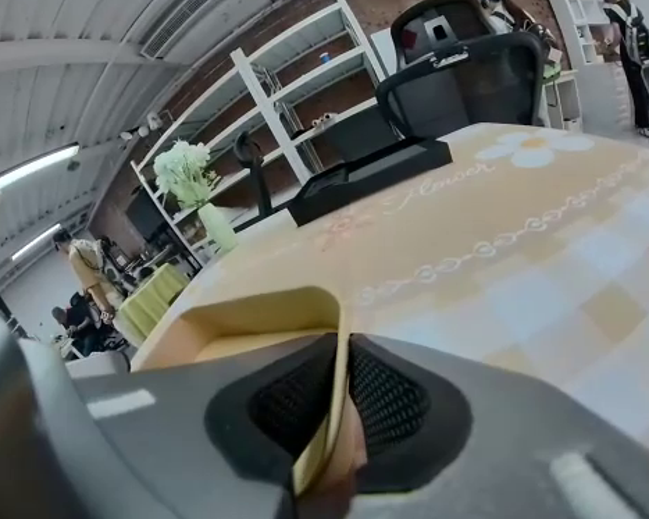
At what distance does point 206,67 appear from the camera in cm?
181.0

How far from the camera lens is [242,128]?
74.07 inches

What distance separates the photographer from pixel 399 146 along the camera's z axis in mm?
472

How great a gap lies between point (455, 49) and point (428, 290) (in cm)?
60.0

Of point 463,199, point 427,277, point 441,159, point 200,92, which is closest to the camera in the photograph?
point 427,277

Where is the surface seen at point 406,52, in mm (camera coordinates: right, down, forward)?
(241, -627, 430)

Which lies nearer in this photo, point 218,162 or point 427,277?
point 427,277

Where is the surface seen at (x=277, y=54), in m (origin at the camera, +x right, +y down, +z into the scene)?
(-0.487, -1.862, 1.406)

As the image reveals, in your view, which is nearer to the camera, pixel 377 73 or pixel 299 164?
pixel 377 73

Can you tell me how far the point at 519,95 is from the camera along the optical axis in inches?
13.03

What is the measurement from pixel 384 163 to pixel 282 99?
1.762 meters

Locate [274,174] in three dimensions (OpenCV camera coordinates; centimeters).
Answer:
(-63.9, -104.3, 246.7)

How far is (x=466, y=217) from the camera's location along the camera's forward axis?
17.5cm

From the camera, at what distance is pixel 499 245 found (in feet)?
0.428

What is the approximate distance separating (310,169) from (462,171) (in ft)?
7.200

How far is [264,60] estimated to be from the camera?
1.409 metres

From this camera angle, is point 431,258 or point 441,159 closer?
point 431,258

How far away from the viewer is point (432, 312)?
0.126m

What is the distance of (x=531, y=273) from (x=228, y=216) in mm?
2678

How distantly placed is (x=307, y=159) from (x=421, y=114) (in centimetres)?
185.4

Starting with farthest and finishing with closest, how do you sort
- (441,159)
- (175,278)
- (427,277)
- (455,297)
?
(175,278) → (441,159) → (427,277) → (455,297)

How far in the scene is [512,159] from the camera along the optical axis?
7.95 inches

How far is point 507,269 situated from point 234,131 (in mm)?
2341
